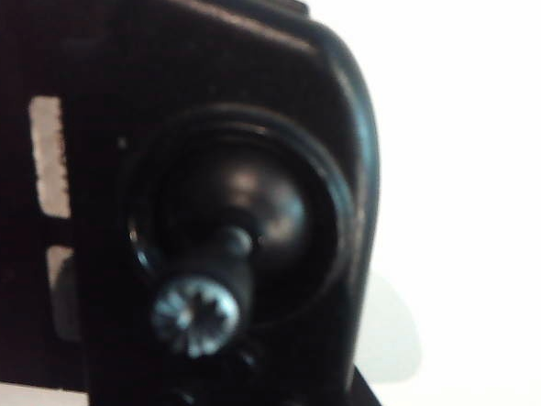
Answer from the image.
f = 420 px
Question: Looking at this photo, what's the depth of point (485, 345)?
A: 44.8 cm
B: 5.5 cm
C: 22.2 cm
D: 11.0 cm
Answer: D

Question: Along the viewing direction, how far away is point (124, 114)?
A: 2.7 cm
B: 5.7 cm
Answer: B

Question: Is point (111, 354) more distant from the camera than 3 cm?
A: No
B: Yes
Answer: B

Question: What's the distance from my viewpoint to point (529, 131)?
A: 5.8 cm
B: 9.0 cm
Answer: B

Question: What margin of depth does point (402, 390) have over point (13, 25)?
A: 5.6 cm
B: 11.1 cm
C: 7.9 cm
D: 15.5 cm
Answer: A

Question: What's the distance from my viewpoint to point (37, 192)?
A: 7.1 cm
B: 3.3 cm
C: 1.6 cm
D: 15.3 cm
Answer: A

